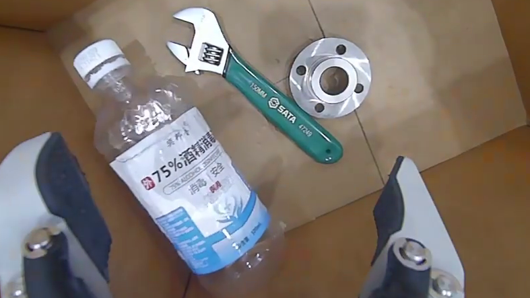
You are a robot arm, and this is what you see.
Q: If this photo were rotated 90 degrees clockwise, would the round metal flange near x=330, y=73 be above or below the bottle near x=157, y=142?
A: below
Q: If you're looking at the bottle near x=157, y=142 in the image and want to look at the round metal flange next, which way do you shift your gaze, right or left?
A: right
